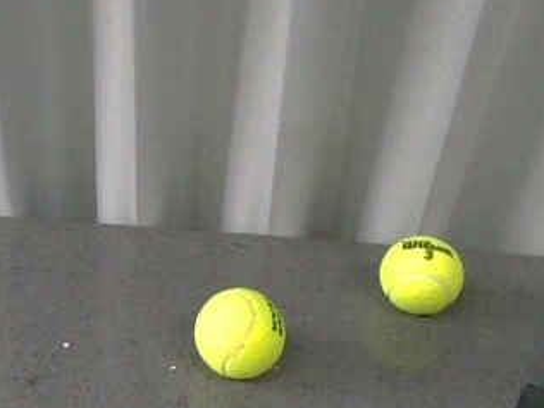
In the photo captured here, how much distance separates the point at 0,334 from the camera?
51.6 cm

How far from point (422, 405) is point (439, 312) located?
13.7 cm

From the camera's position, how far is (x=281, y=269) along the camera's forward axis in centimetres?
67.2

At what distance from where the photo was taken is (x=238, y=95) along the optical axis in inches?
26.04

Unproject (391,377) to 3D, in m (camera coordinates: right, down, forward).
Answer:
(0.091, 0.135, 0.541)

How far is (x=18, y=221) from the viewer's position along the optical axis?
2.265ft

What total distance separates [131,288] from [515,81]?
39.9 cm

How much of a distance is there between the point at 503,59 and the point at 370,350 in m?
0.294

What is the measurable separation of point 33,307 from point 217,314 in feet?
0.565

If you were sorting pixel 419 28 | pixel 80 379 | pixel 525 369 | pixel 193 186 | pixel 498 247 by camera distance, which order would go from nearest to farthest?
pixel 80 379
pixel 525 369
pixel 419 28
pixel 193 186
pixel 498 247

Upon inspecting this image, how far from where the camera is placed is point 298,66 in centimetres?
63.7

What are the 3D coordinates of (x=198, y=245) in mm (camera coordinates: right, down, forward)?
(-74, 42, 693)

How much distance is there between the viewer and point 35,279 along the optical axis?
0.596 metres

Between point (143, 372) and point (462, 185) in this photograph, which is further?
point (462, 185)

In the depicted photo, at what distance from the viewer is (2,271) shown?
60.0 centimetres

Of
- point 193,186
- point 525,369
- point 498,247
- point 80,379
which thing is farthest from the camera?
point 498,247

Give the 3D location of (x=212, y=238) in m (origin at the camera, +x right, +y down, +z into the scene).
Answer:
(-0.062, 0.036, 0.708)

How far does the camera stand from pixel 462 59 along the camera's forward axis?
0.646 m

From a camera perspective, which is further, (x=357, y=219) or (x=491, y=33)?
(x=357, y=219)

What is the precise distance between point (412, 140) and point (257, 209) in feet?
0.530

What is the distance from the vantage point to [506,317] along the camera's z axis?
64.6 cm
